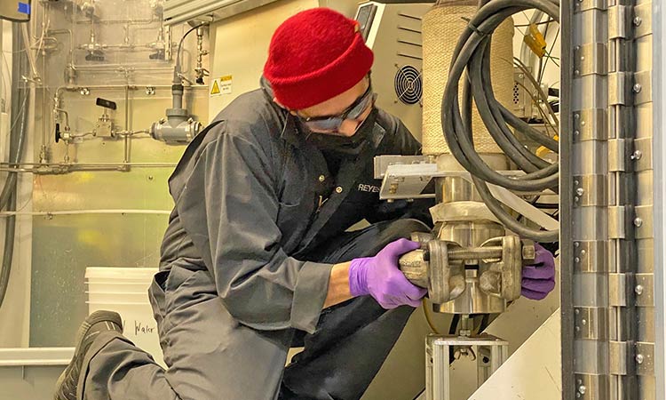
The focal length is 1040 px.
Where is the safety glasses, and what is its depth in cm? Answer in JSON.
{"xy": [342, 116], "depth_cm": 211.7}
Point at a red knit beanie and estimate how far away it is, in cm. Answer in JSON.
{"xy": [315, 58], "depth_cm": 203.4}
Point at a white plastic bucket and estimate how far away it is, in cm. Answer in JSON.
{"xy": [126, 303], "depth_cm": 304.9}
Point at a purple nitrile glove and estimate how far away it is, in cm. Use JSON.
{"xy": [385, 277], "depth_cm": 192.6}
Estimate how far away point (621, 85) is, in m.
1.450
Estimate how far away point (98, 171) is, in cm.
397.5
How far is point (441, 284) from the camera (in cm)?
183.5
